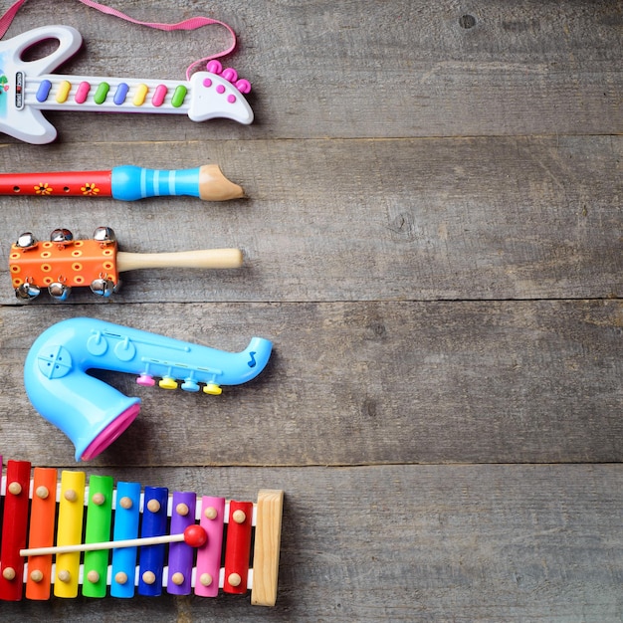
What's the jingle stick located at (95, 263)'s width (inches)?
approximately 1.9 inches
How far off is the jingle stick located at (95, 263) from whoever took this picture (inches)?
approximately 34.7 inches
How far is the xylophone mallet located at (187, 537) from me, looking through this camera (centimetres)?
approximately 85.6 centimetres
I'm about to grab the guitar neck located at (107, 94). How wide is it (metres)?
approximately 0.027 metres
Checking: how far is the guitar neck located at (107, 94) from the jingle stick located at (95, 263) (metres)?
approximately 0.138 metres
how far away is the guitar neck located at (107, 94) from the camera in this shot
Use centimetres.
approximately 90.1 centimetres
